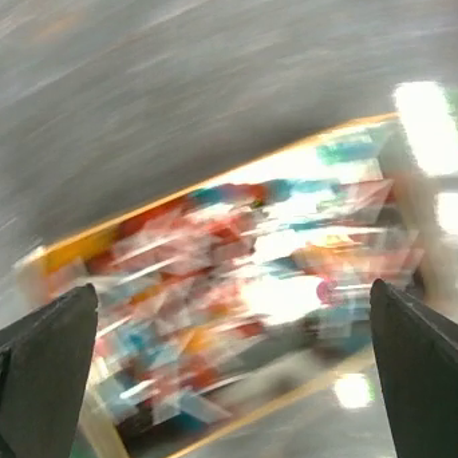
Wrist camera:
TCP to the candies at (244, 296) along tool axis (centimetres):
8.0
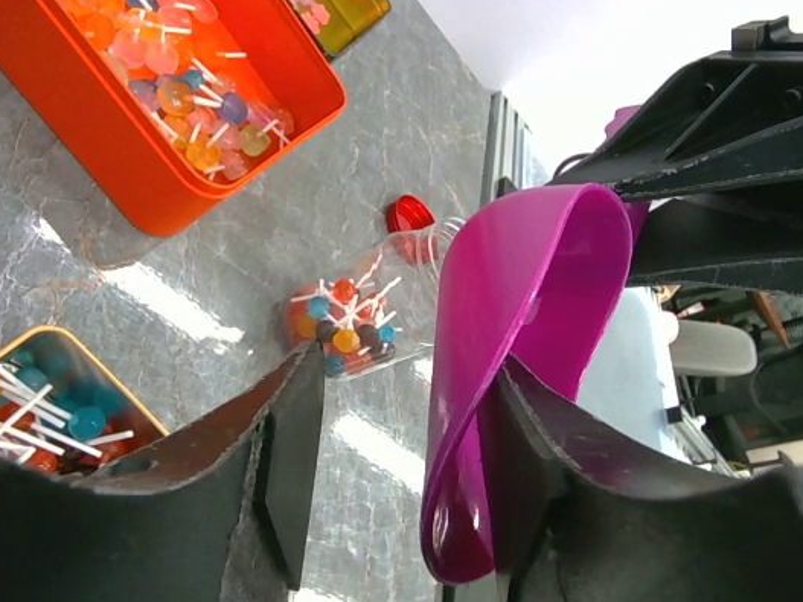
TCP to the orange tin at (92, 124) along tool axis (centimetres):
17.1
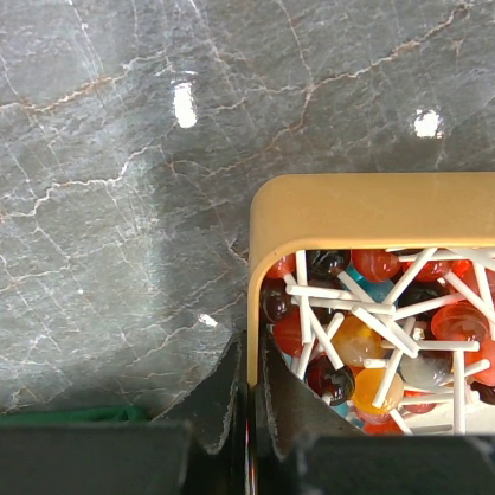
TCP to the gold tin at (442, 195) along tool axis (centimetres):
0.9
